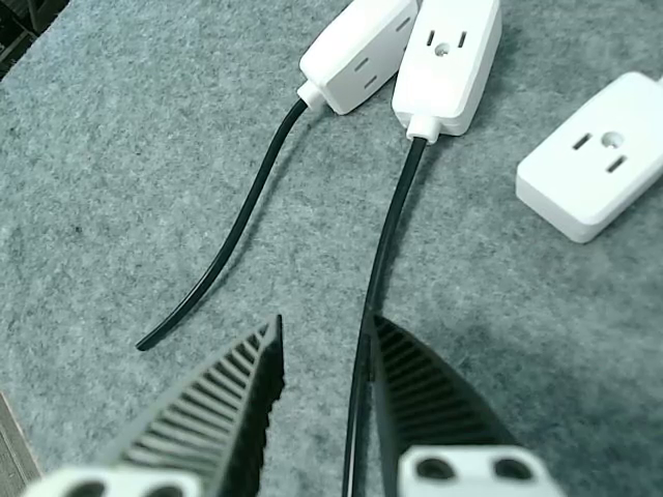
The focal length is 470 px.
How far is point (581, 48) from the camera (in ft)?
0.575

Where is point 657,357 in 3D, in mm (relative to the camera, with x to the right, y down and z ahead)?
(94, 31, 135)

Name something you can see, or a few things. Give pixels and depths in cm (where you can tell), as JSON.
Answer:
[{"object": "white outlet socket", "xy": [448, 53], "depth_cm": 17.3}, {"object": "black cord", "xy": [388, 238]}]

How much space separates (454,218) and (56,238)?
0.205 metres

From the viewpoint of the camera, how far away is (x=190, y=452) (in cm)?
8.1

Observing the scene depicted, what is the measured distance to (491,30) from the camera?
0.557 feet

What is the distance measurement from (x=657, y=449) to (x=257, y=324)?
0.441ft

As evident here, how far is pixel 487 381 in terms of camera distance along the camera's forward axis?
0.488 ft

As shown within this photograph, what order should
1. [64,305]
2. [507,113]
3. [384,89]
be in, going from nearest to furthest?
[507,113] → [384,89] → [64,305]

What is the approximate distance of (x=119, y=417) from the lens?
0.194 metres

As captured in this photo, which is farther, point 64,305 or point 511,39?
point 64,305

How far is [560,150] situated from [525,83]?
48 mm

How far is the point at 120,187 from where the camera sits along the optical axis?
24.4 cm

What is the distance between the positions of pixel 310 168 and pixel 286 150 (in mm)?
17

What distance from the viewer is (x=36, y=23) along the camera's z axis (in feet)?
4.183

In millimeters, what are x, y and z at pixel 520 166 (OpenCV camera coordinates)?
(60, -26, 148)

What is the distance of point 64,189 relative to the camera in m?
0.260
